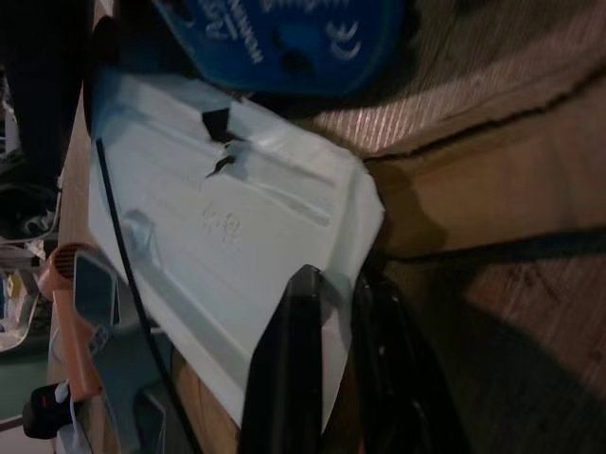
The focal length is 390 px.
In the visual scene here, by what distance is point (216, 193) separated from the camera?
140 millimetres

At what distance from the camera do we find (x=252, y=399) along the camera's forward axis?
0.222 feet

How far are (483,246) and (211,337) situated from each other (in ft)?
0.341

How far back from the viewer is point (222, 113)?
131 millimetres

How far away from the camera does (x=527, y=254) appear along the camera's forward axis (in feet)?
0.269

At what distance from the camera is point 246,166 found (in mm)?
128

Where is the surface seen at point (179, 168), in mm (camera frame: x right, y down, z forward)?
(-53, -24, 158)

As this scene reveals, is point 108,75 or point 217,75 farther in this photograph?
point 108,75

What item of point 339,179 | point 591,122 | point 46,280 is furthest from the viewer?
point 46,280

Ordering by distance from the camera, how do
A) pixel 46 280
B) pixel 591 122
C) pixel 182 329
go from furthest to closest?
1. pixel 46 280
2. pixel 182 329
3. pixel 591 122

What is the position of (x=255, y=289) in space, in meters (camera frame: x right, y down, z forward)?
(-0.018, 0.022, 0.130)

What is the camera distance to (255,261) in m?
0.129

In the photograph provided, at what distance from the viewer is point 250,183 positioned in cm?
12.8

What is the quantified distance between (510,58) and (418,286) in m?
0.058

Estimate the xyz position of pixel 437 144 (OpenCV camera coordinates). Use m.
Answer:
(0.031, -0.020, 0.093)

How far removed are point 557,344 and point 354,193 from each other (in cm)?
5.5

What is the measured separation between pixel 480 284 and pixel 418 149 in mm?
36

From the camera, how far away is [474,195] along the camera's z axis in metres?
0.086

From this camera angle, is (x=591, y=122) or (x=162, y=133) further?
(x=162, y=133)

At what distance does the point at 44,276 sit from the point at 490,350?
0.395m

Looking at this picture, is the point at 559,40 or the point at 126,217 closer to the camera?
the point at 559,40

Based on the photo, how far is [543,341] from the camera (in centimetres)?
8.2
